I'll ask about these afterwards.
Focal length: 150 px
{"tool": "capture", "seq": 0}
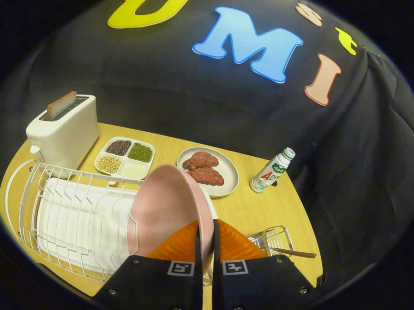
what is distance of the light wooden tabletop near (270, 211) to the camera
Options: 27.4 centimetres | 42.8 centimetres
42.8 centimetres
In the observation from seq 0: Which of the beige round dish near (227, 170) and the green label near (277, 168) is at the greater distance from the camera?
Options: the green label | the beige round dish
the beige round dish
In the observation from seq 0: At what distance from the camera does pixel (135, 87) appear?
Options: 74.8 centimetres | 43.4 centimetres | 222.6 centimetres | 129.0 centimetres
43.4 centimetres
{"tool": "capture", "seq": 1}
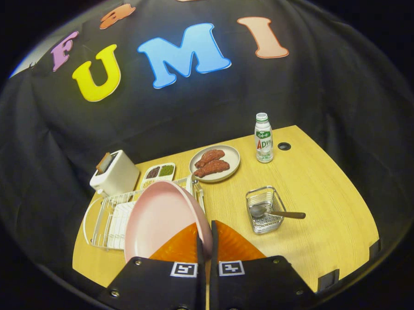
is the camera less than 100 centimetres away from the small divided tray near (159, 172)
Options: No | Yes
Yes
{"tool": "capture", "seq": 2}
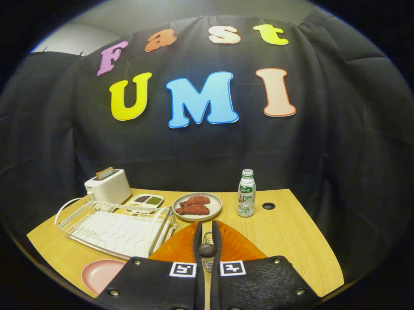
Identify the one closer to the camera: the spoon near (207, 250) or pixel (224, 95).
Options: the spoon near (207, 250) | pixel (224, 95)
the spoon near (207, 250)
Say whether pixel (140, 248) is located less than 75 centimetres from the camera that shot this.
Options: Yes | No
Yes
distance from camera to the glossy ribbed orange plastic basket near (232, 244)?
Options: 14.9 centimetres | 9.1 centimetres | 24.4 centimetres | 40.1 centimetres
9.1 centimetres
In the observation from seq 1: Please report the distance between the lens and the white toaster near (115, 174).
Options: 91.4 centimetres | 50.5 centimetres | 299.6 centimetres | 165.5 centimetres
50.5 centimetres
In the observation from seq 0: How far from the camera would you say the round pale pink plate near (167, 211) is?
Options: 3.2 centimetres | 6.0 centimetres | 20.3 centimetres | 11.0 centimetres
20.3 centimetres
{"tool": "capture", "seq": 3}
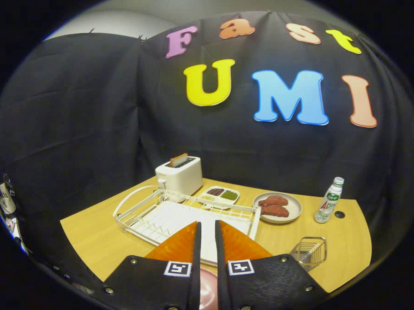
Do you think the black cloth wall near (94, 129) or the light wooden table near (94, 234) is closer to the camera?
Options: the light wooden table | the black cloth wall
the light wooden table
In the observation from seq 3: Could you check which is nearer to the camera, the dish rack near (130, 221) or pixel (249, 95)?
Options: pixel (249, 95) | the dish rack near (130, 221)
the dish rack near (130, 221)
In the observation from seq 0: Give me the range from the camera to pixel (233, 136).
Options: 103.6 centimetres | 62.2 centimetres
62.2 centimetres
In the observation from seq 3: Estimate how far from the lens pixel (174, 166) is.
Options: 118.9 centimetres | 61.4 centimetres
61.4 centimetres
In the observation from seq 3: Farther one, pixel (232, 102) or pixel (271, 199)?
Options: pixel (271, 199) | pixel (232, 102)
pixel (232, 102)
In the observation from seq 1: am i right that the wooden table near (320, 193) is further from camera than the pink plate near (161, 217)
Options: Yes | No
Yes
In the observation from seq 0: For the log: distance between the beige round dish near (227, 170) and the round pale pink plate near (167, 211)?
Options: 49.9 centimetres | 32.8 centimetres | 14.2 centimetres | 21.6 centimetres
32.8 centimetres
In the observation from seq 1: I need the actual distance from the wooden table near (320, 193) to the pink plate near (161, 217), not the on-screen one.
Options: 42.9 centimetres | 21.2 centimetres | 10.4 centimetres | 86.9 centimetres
42.9 centimetres
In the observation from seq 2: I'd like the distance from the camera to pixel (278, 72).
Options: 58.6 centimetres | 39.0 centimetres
58.6 centimetres
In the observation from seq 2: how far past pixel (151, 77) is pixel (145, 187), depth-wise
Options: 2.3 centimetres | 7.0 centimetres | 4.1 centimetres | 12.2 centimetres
12.2 centimetres
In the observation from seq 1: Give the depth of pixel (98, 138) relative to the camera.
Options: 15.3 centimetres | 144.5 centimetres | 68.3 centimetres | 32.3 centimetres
68.3 centimetres
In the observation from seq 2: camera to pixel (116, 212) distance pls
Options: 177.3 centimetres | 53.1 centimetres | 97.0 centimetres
53.1 centimetres
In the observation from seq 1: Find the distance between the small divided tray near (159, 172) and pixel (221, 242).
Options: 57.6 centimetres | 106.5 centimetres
57.6 centimetres
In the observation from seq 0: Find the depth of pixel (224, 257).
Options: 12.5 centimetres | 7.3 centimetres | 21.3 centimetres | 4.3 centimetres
7.3 centimetres
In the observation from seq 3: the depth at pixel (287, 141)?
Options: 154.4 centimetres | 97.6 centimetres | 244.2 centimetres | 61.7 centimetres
61.7 centimetres
